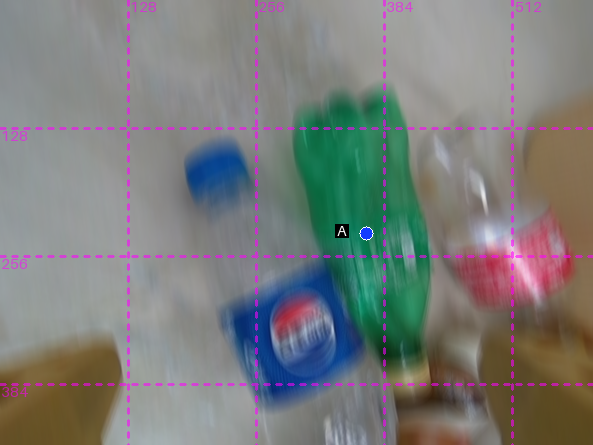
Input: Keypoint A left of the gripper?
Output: No
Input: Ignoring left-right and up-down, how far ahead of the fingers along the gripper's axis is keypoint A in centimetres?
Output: Close to 8.6 cm.
